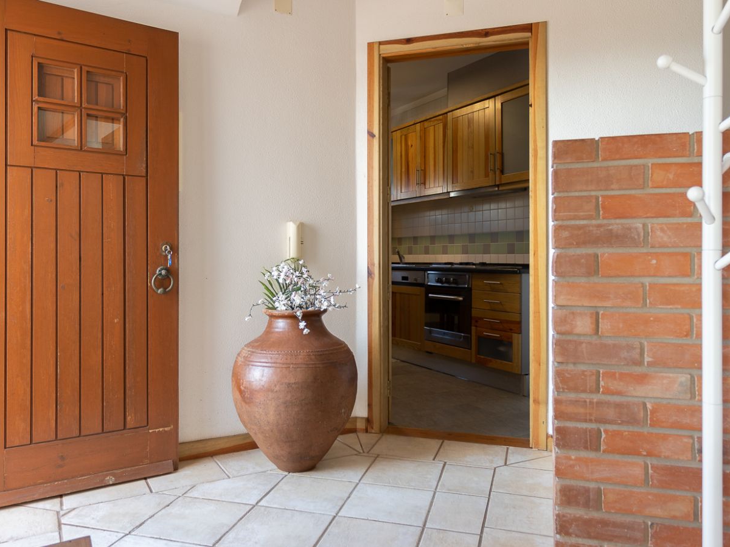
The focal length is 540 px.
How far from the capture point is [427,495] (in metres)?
2.19

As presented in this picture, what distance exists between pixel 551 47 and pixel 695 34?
24.9 inches

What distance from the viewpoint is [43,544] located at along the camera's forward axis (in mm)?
1779

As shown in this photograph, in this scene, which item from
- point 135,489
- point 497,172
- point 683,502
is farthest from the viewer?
point 497,172

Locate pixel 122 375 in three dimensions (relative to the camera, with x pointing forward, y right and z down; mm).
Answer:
(2309, -1038, 436)

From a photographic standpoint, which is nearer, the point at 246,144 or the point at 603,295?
the point at 603,295

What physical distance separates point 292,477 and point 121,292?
1.09 meters

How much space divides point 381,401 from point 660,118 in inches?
78.2

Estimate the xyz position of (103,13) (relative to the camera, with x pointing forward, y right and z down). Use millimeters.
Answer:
(2317, -1123, -1121)

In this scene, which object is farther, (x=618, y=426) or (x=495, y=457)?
(x=495, y=457)

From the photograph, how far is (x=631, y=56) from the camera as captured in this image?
103 inches

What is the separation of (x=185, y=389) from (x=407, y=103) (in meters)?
4.55

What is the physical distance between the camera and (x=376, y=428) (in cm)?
301

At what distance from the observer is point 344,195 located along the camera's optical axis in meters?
3.01

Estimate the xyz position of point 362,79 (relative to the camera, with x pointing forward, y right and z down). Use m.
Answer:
(3.02, -0.01, -1.08)

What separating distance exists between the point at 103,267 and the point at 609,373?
6.40ft

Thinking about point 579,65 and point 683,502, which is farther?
point 579,65

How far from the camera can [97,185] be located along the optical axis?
2.24 metres

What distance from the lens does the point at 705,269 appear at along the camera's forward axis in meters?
1.21

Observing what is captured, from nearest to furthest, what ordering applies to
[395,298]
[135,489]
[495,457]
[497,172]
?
[135,489] → [495,457] → [497,172] → [395,298]

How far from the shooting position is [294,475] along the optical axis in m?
2.38

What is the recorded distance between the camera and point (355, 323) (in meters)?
3.06

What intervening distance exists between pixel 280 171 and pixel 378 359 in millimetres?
1146
